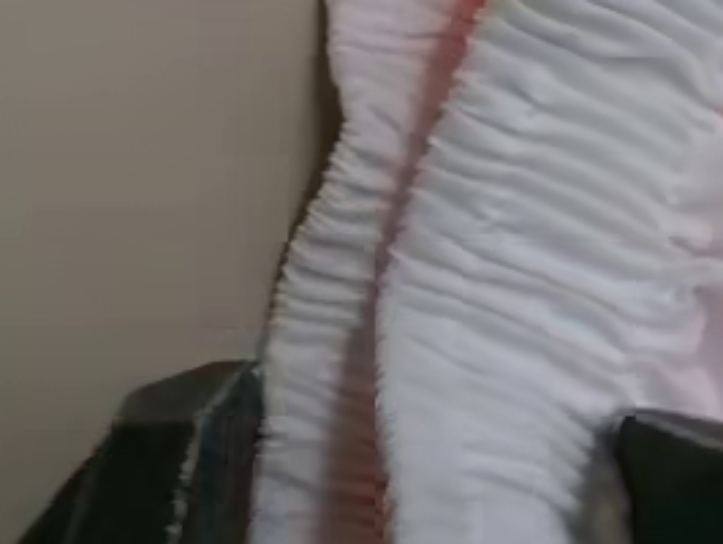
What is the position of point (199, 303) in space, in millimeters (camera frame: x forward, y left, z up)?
(100, 15, -3)

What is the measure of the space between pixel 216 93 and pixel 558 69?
0.033m

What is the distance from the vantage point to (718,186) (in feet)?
0.351

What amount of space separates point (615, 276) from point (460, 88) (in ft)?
0.075

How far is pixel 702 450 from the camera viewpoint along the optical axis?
81 mm

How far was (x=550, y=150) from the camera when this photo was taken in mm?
103

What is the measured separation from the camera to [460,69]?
10.4 centimetres

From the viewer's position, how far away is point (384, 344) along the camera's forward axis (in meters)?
0.096

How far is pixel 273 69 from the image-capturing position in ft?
0.351

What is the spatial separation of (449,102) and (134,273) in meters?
0.033

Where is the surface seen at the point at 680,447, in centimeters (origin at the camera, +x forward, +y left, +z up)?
(8.3, -2.5, -1.4)

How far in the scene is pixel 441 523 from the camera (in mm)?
90

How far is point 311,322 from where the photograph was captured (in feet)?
0.330

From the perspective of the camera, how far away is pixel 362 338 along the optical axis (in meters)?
0.100

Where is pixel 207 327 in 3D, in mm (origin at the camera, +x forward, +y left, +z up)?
(100, 14, -5)
